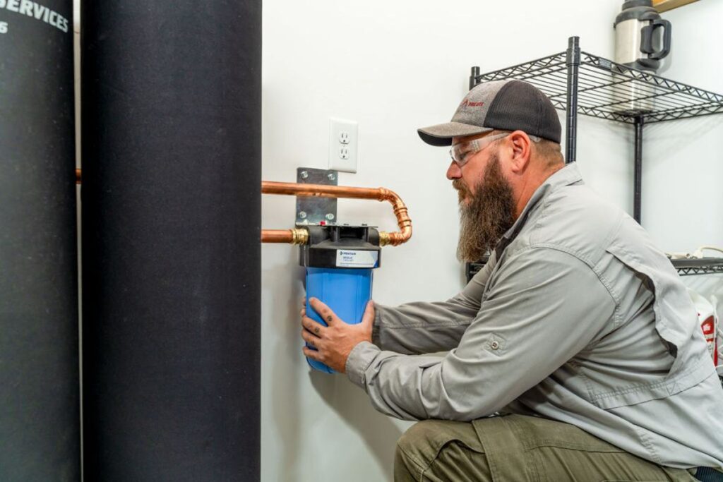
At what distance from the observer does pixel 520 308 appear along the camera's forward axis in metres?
0.80

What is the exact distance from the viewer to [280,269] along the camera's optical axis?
3.49 feet

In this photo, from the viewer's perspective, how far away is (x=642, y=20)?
5.00ft

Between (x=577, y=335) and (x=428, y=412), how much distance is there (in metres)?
0.25

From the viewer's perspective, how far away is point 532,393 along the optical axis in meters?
0.93

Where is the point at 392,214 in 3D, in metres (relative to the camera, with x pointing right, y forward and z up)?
(0.07, 1.21, 0.06)

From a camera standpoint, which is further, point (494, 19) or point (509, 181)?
point (494, 19)

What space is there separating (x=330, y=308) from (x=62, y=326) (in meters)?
0.45

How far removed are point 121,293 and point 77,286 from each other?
0.26 feet

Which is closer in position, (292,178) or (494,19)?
(292,178)

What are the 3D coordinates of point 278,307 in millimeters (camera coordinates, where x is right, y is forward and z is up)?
(-159, 1063, -127)

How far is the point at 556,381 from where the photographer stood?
0.90 m

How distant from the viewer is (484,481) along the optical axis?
2.68 feet

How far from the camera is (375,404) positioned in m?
0.89

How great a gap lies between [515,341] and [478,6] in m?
0.89

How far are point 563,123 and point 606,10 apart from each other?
393mm

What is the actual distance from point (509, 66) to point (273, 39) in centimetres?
64

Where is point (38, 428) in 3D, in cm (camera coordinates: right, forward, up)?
(-34, 58, -20)

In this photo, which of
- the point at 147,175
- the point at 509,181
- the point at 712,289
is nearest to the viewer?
the point at 147,175

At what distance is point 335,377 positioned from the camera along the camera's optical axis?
3.76ft

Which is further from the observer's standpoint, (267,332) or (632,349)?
(267,332)

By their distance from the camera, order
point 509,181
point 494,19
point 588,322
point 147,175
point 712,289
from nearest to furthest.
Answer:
point 147,175 < point 588,322 < point 509,181 < point 494,19 < point 712,289

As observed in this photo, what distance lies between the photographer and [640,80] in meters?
1.37
